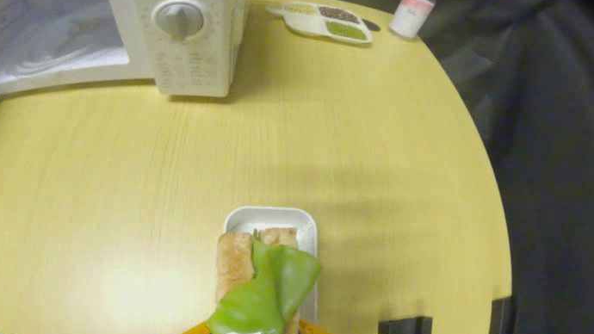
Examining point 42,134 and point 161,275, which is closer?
point 161,275

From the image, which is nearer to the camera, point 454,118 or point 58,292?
point 58,292

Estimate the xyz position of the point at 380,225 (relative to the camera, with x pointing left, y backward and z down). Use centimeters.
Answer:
(-8.6, -26.8, 6.4)

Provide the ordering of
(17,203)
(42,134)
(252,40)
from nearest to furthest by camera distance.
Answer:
(17,203) → (42,134) → (252,40)

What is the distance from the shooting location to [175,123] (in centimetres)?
28.2

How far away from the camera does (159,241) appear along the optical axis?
0.702 feet

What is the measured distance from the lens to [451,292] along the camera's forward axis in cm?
24.6

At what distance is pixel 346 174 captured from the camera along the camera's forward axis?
291 mm

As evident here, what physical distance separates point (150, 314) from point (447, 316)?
30.4 centimetres

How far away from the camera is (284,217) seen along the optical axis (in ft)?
0.752

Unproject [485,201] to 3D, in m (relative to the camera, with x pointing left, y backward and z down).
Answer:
(-0.274, -0.326, 0.039)

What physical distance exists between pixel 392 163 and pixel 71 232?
1.171 ft

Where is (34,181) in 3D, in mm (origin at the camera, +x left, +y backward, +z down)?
(295, -209, 2)

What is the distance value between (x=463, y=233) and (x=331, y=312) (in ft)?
0.653

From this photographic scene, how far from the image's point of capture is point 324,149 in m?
0.302

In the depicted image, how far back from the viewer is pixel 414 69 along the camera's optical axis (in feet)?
1.463

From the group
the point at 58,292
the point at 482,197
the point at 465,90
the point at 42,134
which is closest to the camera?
the point at 58,292

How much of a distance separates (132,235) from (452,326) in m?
0.357

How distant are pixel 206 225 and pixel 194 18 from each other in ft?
0.687

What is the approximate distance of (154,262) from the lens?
20.3 centimetres

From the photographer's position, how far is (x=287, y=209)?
22.4 centimetres

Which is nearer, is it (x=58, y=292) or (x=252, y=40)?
(x=58, y=292)

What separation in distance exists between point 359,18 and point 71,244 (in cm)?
63.9
